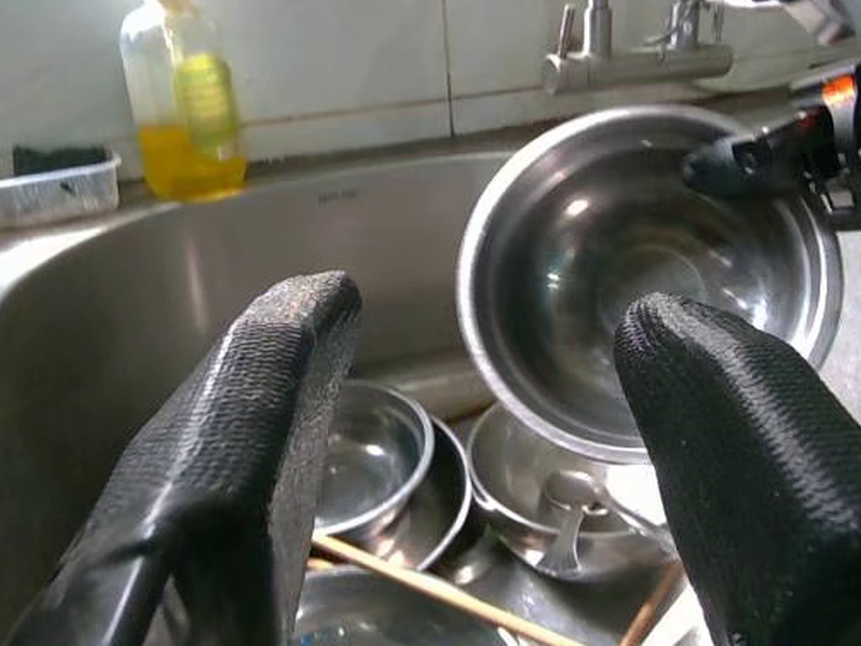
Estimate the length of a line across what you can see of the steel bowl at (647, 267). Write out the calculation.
Real size ≈ 14.8 cm
Edges: (475, 363), (770, 200)
Apparent size = sqrt((770 - 475)^2 + (363 - 200)^2) = 337 px
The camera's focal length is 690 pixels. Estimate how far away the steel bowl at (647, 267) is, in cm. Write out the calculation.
Depth = focal length * real size / apparent size = 690 * 14.8 / 337 = 30.3 cm
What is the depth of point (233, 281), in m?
0.519
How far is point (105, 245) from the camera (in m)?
0.440
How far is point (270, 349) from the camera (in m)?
0.073
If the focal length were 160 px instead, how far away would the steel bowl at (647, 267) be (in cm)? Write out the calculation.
Depth = focal length * real size / apparent size = 160 * 14.8 / 337 = 7.0 cm
